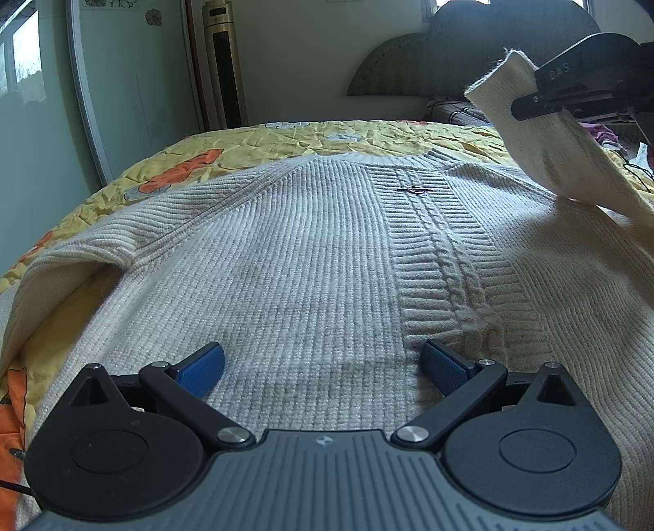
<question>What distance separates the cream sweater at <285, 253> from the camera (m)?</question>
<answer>roughly 0.215 metres</answer>
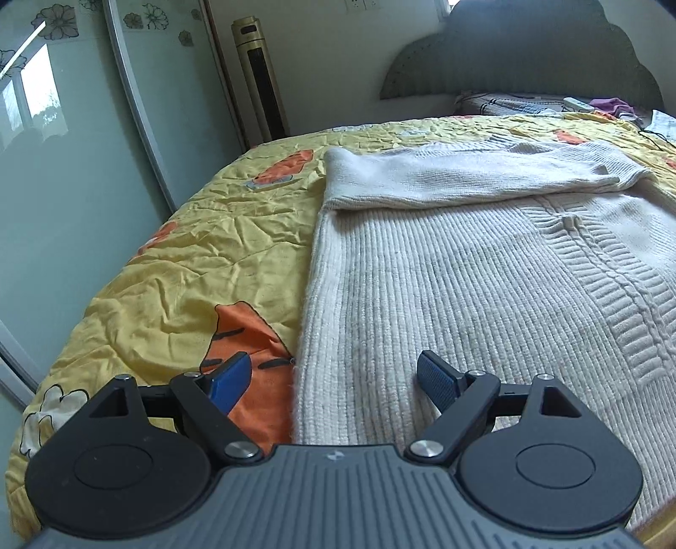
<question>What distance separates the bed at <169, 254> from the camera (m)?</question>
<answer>roughly 0.342 metres</answer>
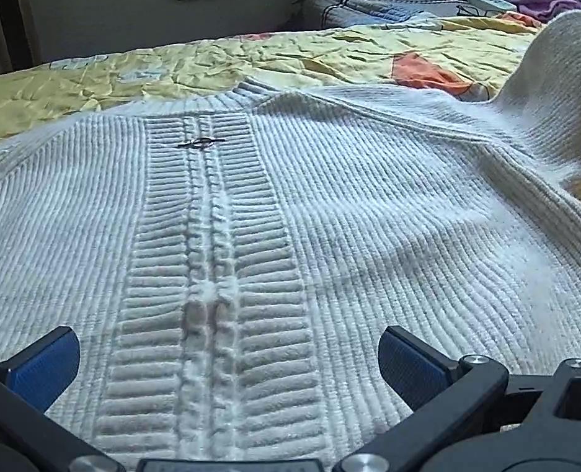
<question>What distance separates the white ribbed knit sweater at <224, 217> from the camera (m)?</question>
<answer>roughly 0.268 metres</answer>
